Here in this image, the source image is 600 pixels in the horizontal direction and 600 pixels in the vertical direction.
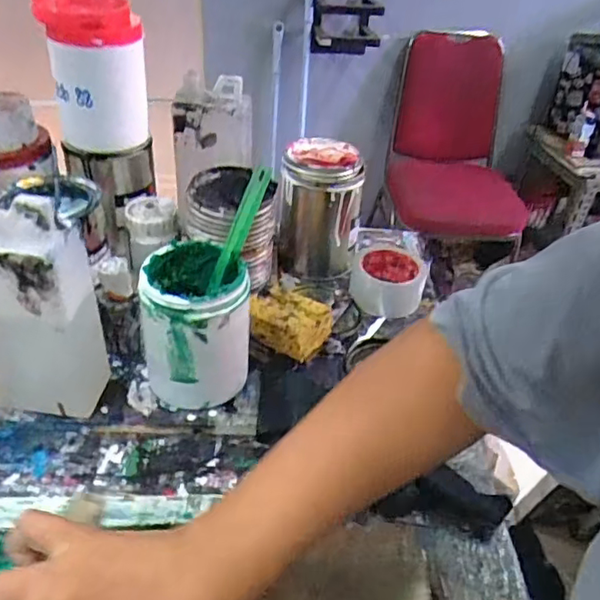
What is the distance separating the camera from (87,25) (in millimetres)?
623

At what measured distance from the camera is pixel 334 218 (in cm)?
75.8

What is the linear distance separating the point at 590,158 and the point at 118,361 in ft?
5.938

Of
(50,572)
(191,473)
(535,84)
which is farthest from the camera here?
(535,84)

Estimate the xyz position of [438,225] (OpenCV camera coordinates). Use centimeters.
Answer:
(46.4, -25.1, 193.4)

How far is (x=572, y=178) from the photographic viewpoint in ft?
6.565

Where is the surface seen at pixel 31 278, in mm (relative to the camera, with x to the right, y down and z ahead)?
(-212, -17, 458)

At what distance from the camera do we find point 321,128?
7.655 ft

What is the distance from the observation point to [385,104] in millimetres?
2199

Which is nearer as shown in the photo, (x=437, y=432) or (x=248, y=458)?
(x=437, y=432)

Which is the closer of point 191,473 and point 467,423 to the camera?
point 467,423

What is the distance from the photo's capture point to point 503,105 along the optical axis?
2224 millimetres

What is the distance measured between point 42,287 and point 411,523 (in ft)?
1.227

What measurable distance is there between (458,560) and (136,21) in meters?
0.642

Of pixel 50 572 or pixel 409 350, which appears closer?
pixel 50 572

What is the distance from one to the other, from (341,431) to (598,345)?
0.508 feet

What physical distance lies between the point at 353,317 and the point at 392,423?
0.352 metres

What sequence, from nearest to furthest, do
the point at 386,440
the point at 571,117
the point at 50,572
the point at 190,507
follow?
1. the point at 50,572
2. the point at 386,440
3. the point at 190,507
4. the point at 571,117

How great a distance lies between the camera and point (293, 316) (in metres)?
0.636

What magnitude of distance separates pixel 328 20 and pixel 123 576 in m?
1.707

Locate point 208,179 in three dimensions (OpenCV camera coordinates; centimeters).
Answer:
(-11.0, -14.6, 69.9)

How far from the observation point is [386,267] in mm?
802

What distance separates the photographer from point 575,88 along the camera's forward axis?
6.084 ft
